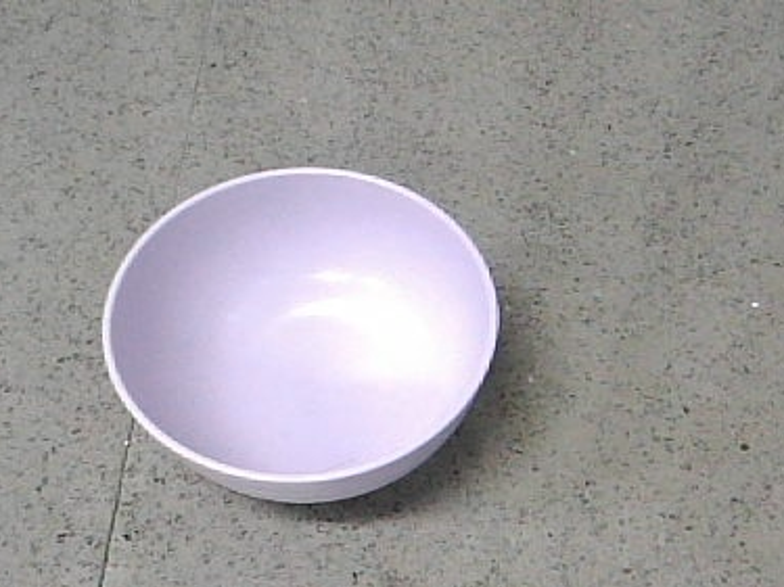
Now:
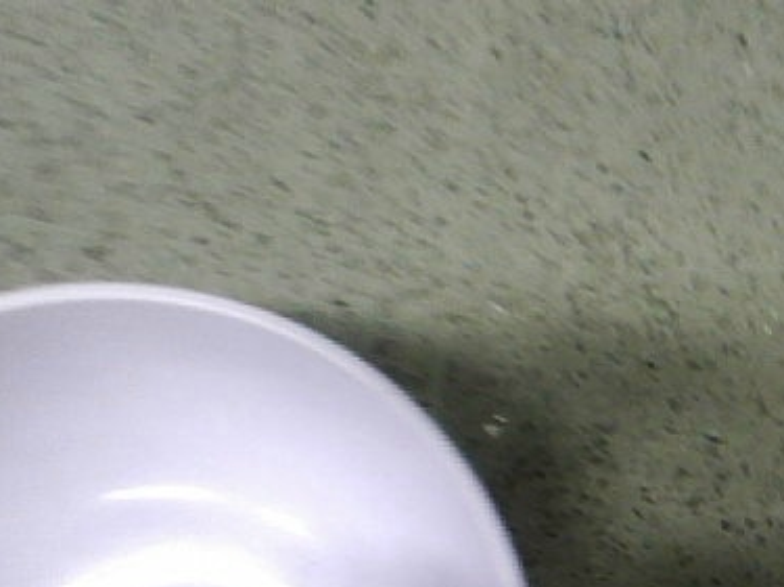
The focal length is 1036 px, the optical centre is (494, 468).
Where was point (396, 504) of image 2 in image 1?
[432, 260]
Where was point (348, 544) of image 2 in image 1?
[409, 297]
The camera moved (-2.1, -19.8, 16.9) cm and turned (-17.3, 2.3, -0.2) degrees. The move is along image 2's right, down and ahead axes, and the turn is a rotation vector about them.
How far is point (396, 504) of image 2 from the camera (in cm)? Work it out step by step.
In image 1: (432, 260)
Lens distortion: small
With the camera's turn undone = (432, 260) rotated by (17.3, -2.3, 0.2) degrees = (381, -100)
Disparity in y = -100 − 504 = -604 px
Pixels from centre = -100 − 468 = -568 px
Depth = (focal length × move down − pixels from centre × move ahead) / disparity = (1036 × (-19.8) − (-568) × 16.9) / (-604) = (-20512.8 − (-9599.2)) / (-604) = -10913.6 / (-604) = 18.1 cm
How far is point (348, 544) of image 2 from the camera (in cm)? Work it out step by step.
In image 1: (409, 297)
Lens distortion: small
With the camera's turn undone = (409, 297) rotated by (17.3, -2.3, 0.2) degrees = (357, -55)
Disparity in y = -55 − 544 = -599 px
Pixels from centre = -55 − 468 = -523 px
Depth = (focal length × move down − pixels from centre × move ahead) / disparity = (1036 × (-19.8) − (-523) × 16.9) / (-599) = (-20512.8 − (-8838.7)) / (-599) = -11674.1 / (-599) = 19.5 cm
